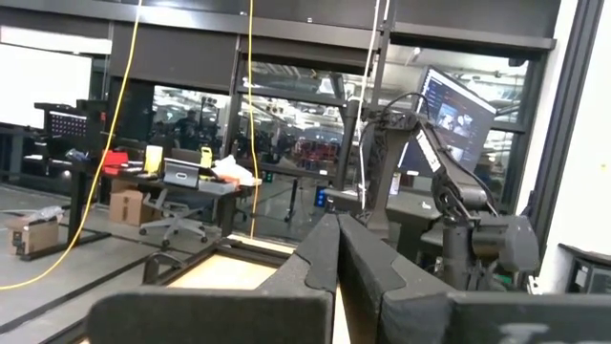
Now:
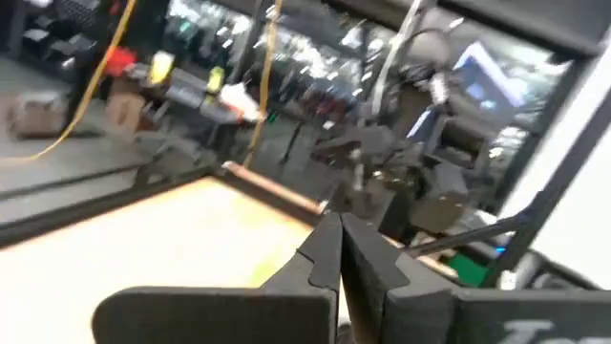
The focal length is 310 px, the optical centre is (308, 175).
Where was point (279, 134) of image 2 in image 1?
[279, 191]
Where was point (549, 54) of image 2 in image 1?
[506, 59]
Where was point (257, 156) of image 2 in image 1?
[260, 220]
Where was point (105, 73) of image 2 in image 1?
[102, 176]
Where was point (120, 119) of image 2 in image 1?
[123, 216]
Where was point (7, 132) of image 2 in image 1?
[13, 256]
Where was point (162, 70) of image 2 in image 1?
[155, 160]
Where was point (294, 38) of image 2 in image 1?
[272, 101]
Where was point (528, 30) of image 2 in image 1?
[481, 42]
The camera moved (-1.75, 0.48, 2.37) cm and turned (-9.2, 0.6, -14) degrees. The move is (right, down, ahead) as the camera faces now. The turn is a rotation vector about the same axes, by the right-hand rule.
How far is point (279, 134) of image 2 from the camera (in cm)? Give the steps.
In image 1: (279, 191)
Lens distortion: small
Without the rotation = (279, 191) rotated by (9.2, -0.6, 14) degrees = (279, 134)
Disparity in x = 279 − 279 = 0 px, too small to triangulate
Depth by eye ≈ 348.2 cm
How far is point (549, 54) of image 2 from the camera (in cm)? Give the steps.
In image 1: (506, 59)
Lens distortion: small
Without the rotation = (506, 59) rotated by (9.2, -0.6, 14) degrees = (543, 56)
Disparity in x = 543 − 549 = -6 px, too small to triangulate
Depth by eye ≈ 278.5 cm
